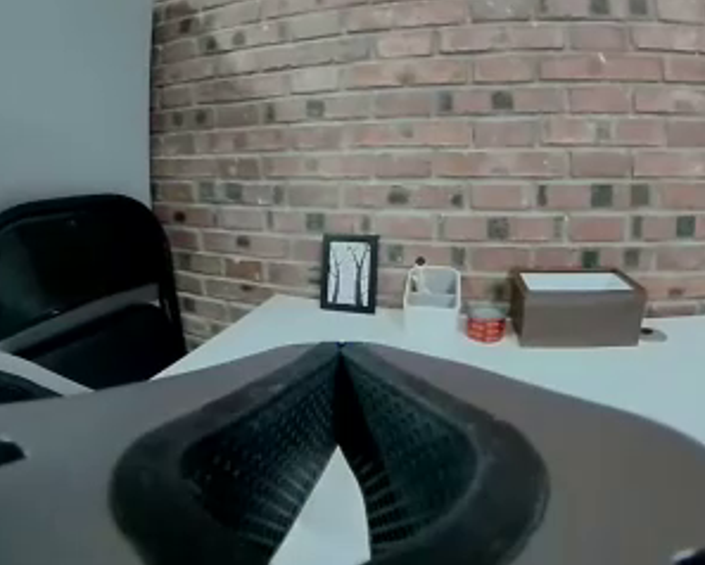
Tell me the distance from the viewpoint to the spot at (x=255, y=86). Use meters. Its depth is about 0.663 meters.
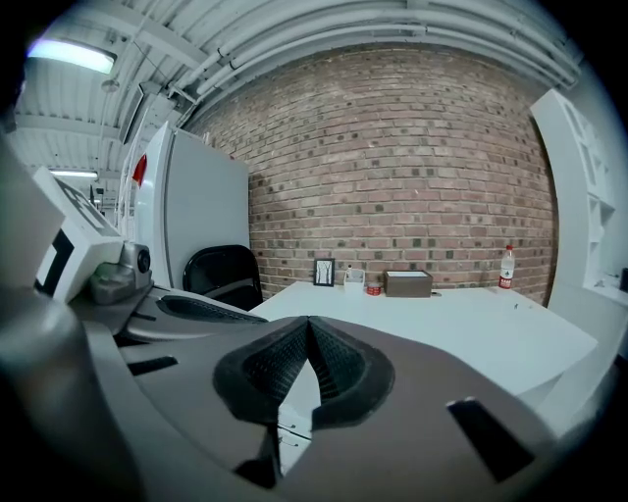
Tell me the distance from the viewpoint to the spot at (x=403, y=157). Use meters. Its depth is about 0.608 meters.
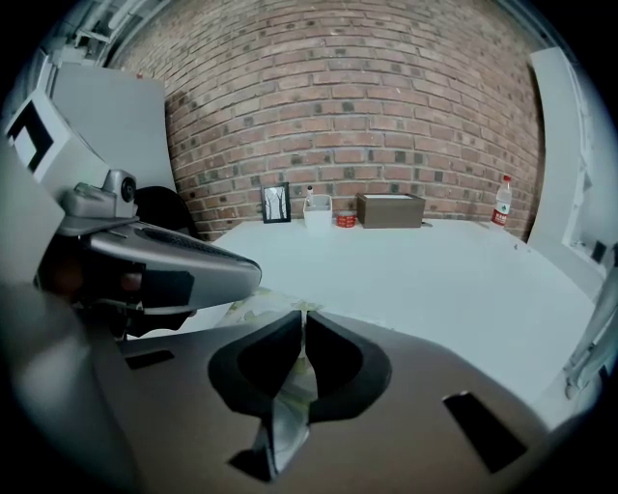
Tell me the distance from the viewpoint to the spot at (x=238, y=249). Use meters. Its depth is about 0.394 meters.
